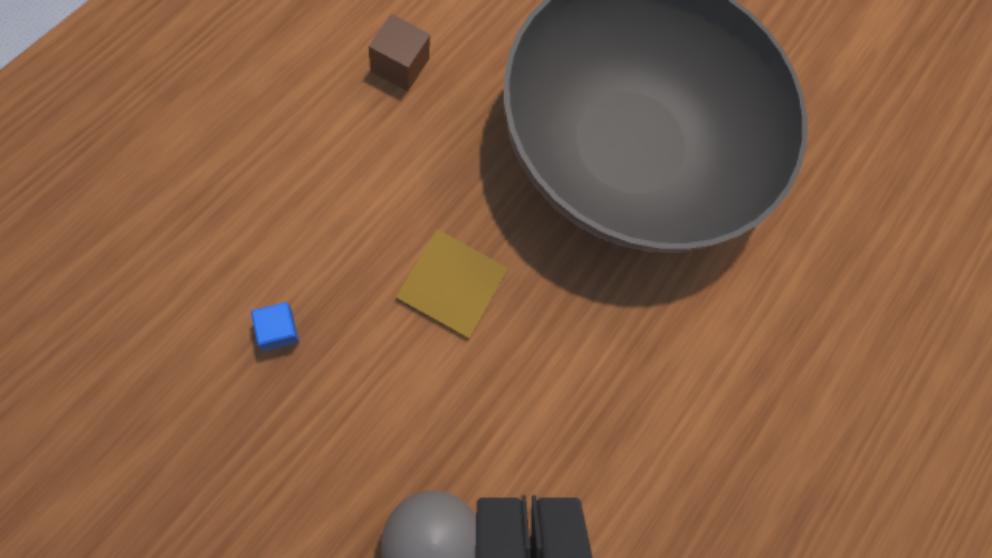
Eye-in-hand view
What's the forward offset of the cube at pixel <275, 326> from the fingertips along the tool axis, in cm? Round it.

The gripper's remaining advance to be level with the cube at pixel <275, 326> is 21 centimetres.

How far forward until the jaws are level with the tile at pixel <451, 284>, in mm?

For the fingertips to be even with the tile at pixel <451, 284>, the arm must advance 245 millimetres.

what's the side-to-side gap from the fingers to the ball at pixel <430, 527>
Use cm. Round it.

The side-to-side move that centers the gripper on the ball at pixel <430, 527> is 3 centimetres to the left.

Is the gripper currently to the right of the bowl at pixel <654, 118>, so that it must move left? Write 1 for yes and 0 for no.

0

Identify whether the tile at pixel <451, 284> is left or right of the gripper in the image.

Relative to the end effector, the tile at pixel <451, 284> falls on the left.

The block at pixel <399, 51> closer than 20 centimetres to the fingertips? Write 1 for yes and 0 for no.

0

